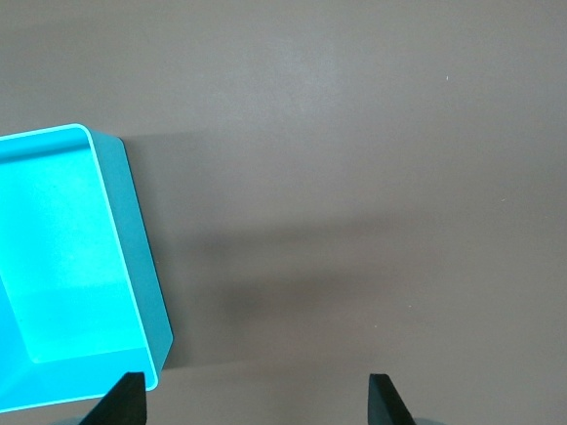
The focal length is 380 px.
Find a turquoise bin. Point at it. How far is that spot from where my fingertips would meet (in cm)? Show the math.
Where the fingertips would meet: pixel (259, 381), depth ≈ 16.4 cm
Turquoise bin: pixel (68, 315), depth ≈ 54.6 cm
Forward = object depth - fingertip depth = 54.6 - 16.4 = 38.2 cm
Right of the fingertips ≈ -30.1 cm
Down from the fingertips ≈ 4.9 cm
Distance = sqrt(forward^2 + right^2 + down^2) = sqrt(38.2^2 + (-30.1)^2 + 4.9^2) = 48.9 cm
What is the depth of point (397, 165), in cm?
49.8
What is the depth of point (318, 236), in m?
0.52
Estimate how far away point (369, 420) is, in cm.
14.9
